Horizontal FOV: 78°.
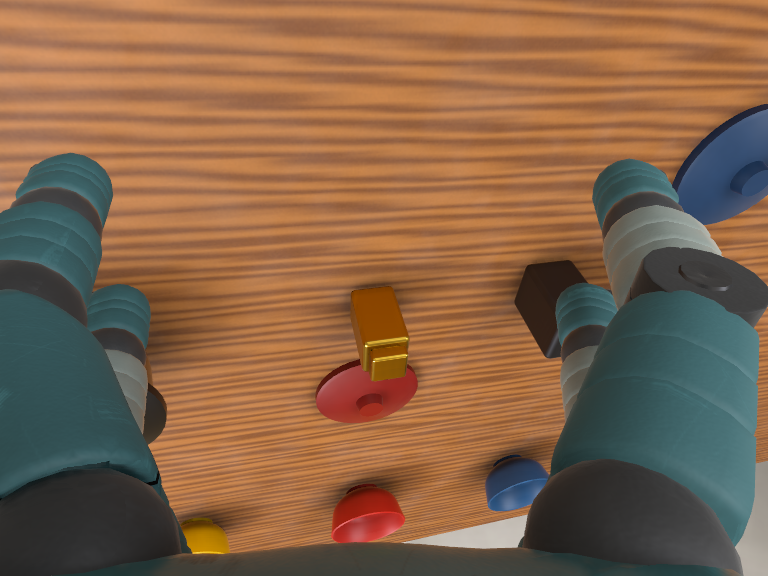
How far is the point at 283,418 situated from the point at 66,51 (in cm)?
36.9

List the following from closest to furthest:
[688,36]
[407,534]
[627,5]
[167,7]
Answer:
[167,7], [627,5], [688,36], [407,534]

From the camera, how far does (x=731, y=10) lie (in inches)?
11.58

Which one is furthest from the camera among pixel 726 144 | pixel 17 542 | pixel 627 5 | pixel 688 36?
pixel 726 144

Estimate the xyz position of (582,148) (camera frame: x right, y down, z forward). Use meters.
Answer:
(0.142, -0.100, 0.342)

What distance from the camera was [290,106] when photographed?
276mm

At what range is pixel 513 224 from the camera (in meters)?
0.379

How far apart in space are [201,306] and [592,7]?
32.7 centimetres

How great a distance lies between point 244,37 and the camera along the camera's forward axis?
246 mm

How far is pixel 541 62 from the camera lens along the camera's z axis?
291 mm

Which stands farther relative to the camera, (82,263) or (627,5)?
(627,5)

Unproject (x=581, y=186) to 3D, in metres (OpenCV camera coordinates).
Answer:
(0.152, -0.078, 0.367)

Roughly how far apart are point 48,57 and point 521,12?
0.247 metres

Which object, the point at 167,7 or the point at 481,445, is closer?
the point at 167,7

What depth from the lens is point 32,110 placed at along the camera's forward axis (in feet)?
0.814

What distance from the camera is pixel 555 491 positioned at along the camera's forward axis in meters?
0.048

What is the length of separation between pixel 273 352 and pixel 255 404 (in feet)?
0.264

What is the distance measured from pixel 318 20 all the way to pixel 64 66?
129 millimetres

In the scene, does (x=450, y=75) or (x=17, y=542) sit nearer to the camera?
(x=17, y=542)

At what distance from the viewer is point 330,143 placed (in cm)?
29.7

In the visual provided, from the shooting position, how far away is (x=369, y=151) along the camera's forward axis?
0.307 m

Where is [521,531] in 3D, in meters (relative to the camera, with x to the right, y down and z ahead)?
(0.507, 0.897, 1.760)

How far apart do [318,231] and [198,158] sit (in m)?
0.093
